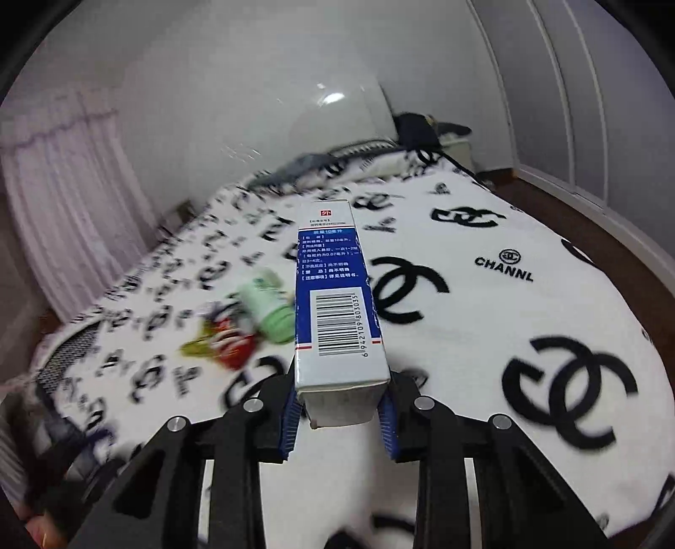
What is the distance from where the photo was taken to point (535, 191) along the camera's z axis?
5.035 ft

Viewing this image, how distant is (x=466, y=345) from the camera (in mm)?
198

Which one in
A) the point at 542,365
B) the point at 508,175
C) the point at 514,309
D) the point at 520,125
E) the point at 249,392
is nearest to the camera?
the point at 542,365

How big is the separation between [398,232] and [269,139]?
6.149 ft

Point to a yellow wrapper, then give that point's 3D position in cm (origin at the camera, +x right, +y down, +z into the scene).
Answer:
(198,348), at (-21.5, 8.3, 34.7)

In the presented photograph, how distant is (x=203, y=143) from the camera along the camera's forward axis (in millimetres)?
1764

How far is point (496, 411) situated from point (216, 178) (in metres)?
2.392

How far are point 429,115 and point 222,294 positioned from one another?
6.802ft

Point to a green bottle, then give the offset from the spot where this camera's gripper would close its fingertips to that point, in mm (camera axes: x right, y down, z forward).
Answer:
(269,308), offset (-83, -19, 166)

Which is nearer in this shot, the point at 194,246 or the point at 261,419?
the point at 261,419

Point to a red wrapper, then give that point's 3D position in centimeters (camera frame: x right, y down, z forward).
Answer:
(232, 342), at (-12.7, 5.7, 28.5)

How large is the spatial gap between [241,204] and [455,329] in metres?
1.043

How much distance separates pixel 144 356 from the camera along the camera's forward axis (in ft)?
1.309

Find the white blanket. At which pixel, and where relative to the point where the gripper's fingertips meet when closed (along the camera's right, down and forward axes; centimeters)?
(484, 337), offset (12.3, 0.1, 6.6)

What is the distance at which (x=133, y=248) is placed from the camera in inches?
66.53

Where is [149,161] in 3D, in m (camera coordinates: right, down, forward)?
(-1.886, -1.309, 1.802)

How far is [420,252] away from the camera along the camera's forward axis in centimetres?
31.7

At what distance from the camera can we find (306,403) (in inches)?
3.41

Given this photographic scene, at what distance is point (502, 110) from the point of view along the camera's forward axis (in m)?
1.509

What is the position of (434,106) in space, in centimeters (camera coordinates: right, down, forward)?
(75.7, -149.9, 158.1)

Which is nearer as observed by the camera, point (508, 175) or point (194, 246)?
point (194, 246)
